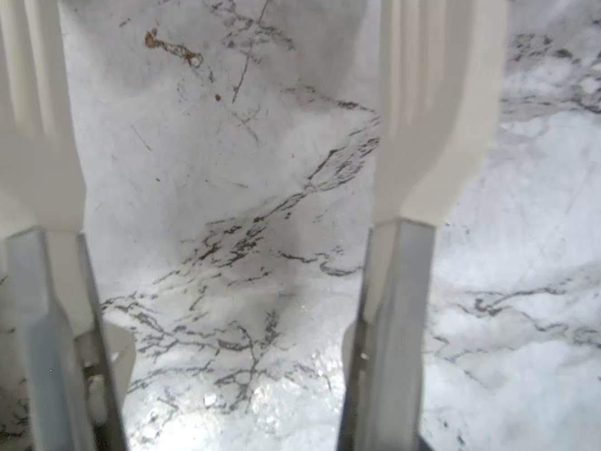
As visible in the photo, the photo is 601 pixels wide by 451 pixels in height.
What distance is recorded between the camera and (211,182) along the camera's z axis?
0.390 feet

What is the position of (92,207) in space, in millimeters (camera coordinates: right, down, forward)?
(-68, -5, 113)

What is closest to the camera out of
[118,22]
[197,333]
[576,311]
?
[118,22]

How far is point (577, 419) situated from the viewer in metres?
0.16

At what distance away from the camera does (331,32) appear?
0.12 m

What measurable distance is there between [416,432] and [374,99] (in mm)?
88

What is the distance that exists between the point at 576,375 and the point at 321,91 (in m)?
0.13

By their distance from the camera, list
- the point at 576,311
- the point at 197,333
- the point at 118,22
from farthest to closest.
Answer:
the point at 576,311 > the point at 197,333 > the point at 118,22

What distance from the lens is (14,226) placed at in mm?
57

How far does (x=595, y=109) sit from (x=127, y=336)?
168 millimetres

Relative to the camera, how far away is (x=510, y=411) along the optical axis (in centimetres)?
15.4

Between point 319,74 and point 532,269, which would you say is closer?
point 319,74

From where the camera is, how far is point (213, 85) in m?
0.11

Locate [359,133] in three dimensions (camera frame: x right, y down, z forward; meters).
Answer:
(0.018, -0.028, 0.125)

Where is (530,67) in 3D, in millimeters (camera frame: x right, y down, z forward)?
(71, -48, 131)

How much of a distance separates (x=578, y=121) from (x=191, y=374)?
15.0cm

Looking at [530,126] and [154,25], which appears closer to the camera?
[154,25]

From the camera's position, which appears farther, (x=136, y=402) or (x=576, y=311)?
(x=576, y=311)

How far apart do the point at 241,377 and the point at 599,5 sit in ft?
0.53

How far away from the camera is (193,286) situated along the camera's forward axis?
124mm

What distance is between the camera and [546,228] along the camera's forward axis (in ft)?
0.47

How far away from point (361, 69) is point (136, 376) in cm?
12.1

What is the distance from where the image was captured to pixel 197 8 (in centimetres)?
10.8
